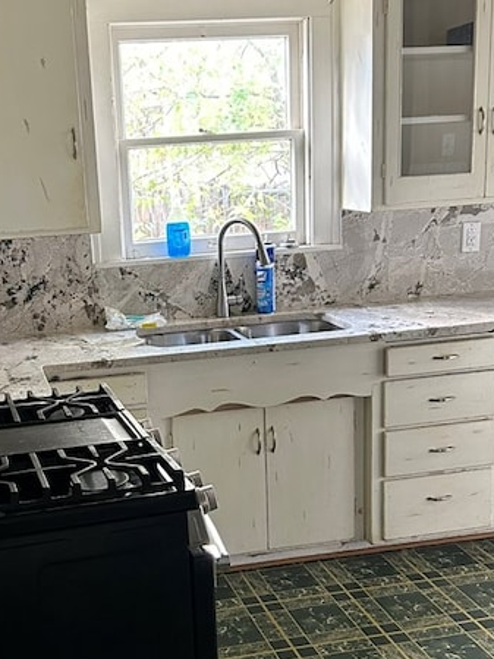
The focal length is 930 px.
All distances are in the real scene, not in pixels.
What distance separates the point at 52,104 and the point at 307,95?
1.16 metres

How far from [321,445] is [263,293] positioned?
68 cm

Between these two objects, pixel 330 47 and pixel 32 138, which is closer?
pixel 32 138

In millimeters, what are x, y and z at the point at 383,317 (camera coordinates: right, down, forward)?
(518, -44, 3657)

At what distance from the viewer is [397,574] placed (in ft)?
11.2

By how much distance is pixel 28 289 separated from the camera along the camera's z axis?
3.54 metres

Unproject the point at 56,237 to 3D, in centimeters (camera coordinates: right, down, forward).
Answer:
(-72, -35, 352)

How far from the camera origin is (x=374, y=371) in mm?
3414

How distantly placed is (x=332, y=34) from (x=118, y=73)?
2.87 feet

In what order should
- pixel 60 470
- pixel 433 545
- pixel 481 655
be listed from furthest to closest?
pixel 433 545, pixel 481 655, pixel 60 470

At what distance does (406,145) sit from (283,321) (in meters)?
0.81

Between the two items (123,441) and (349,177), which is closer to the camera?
(123,441)

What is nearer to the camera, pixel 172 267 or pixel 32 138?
pixel 32 138

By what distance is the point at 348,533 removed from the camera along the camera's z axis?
11.6 feet

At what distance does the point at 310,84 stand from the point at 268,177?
0.40 metres

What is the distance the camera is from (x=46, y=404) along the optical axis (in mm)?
2196

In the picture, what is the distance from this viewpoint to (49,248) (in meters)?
3.55

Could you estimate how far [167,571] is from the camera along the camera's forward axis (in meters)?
1.65

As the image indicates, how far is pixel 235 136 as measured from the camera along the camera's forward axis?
3.81 m

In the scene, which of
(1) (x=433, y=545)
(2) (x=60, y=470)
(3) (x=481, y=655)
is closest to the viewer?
(2) (x=60, y=470)

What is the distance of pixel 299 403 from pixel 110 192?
113 cm

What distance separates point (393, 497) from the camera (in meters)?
3.52

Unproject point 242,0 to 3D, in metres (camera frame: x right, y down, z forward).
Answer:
(-0.02, -1.26, 3.70)
